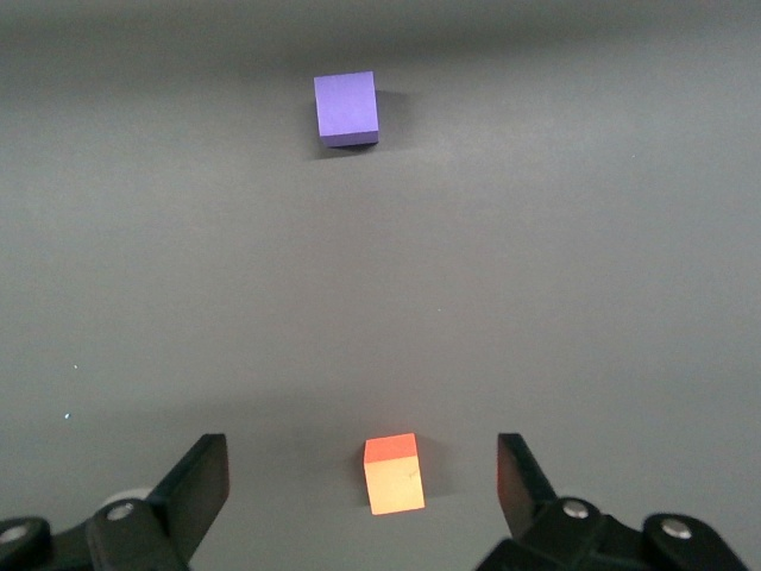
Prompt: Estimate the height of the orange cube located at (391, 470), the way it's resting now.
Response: approximately 56 millimetres

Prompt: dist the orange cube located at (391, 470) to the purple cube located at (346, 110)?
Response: approximately 392 millimetres

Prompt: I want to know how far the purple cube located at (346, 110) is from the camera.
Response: approximately 465 millimetres

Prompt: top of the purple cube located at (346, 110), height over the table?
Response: approximately 63 millimetres

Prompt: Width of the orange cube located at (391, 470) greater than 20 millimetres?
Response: yes

